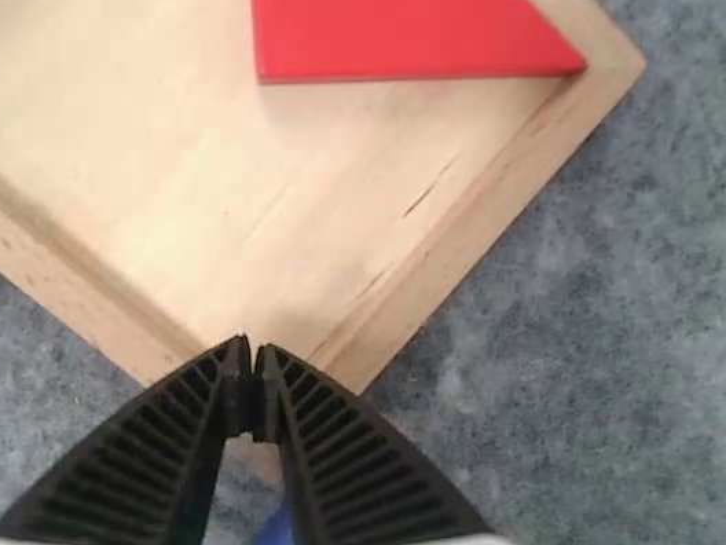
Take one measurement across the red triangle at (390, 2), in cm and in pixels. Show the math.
True span: about 5.6 cm
Endpoints: (253, 6), (527, 0)
Span in the image = sqrt((527 - 253)^2 + (6 - 0)^2) = 274 px
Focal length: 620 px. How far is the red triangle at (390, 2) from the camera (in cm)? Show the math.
Distance from the camera = focal length * true span / span in the image = 620 * 5.6 / 274 = 12.7 cm
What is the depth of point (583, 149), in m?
0.142
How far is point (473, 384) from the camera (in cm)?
14.6
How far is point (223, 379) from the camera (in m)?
0.109
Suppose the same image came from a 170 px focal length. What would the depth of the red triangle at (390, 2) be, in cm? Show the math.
Distance from the camera = focal length * true span / span in the image = 170 * 5.6 / 274 = 3.5 cm
